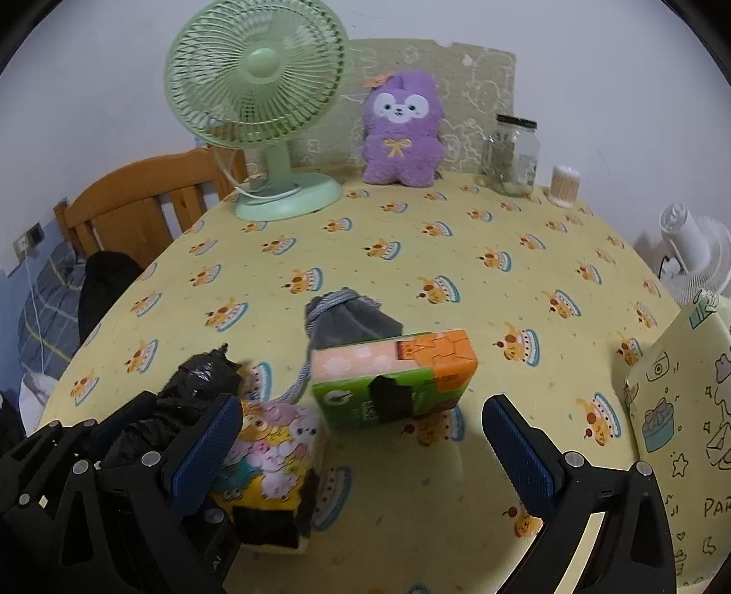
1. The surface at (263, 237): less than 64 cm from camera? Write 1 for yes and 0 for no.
1
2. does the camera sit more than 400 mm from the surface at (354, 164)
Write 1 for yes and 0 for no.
1
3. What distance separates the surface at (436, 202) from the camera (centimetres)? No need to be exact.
roughly 39 cm
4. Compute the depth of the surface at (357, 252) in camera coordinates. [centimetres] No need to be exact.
roughly 29 cm
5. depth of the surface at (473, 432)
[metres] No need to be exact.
roughly 0.14 m
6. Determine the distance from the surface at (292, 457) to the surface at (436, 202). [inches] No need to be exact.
roughly 15 in
